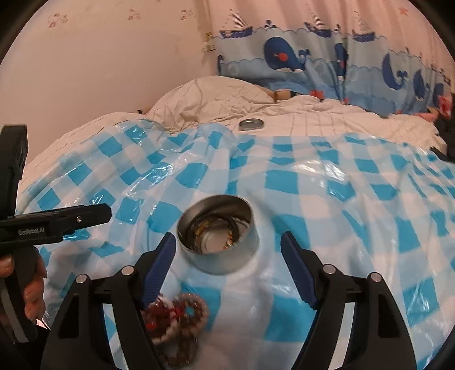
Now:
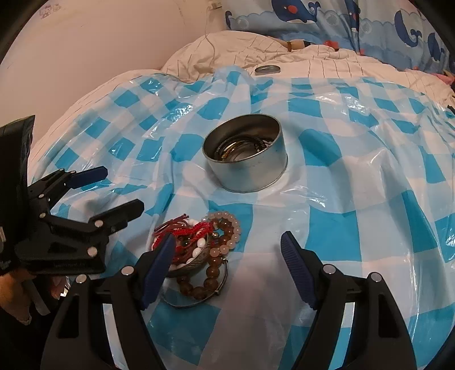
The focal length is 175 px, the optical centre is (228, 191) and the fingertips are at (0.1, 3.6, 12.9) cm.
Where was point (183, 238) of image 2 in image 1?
[157, 317]
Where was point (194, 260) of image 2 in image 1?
[168, 336]
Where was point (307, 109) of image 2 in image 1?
[284, 185]
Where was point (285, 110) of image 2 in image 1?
[261, 186]
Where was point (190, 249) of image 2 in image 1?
[163, 327]
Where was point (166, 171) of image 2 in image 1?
[142, 242]
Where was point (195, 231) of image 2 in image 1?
[169, 312]
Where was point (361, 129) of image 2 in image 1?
[336, 207]
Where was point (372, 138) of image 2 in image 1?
[344, 222]
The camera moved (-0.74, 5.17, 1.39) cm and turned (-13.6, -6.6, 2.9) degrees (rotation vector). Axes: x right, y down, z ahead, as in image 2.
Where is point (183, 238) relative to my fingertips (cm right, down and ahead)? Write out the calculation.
In image 1: (157, 317)
Lens distortion: too large to triangulate
Estimated depth ≈ 15.3 cm
Right of the camera ≈ -4.1 cm
Down from the camera ≈ 4.3 cm
From the fingertips = (right, down, depth) - fingertips = (-4.1, 4.3, 15.3) - (0.1, 3.6, 12.9) = (-4.2, 0.7, 2.4) cm
Between the fingers? no
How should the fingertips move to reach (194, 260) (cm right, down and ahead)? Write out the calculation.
In image 1: (168, 336)
Lens distortion: too large to triangulate
Estimated depth ≈ 13.1 cm
Right of the camera ≈ -2.7 cm
Down from the camera ≈ 5.6 cm
From the fingertips = (right, down, depth) - fingertips = (-2.7, 5.6, 13.1) - (0.1, 3.6, 12.9) = (-2.8, 2.0, 0.2) cm
Between the fingers? no
